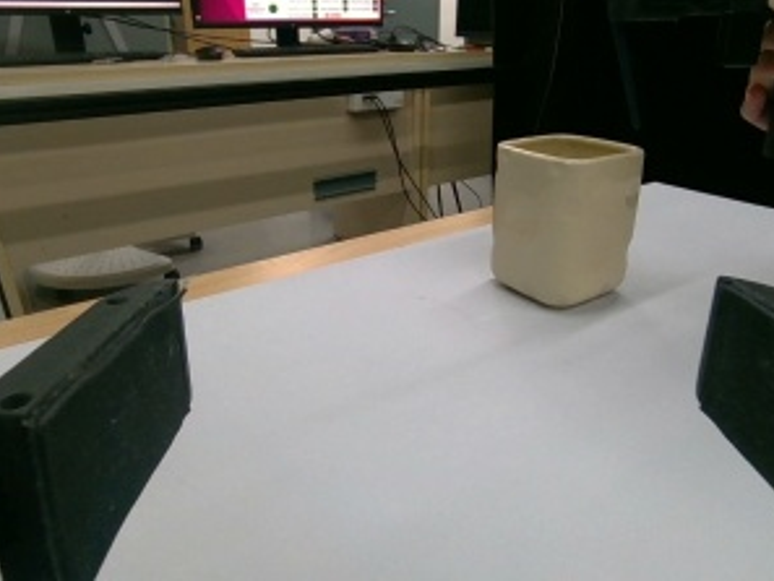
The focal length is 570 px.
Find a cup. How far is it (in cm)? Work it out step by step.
Position in the image: (566, 175)
Edges: (492, 214), (632, 227)
Apparent size = √((632 - 492)² + (227 - 214)²) = 141 px
Actual size ≈ 9.7 cm
Distance from the camera = focal length · actual size / apparent size = 570 · 9.7 / 141 = 39.2 cm
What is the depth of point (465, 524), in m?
0.23
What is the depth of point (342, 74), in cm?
141.2
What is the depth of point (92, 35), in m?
1.77
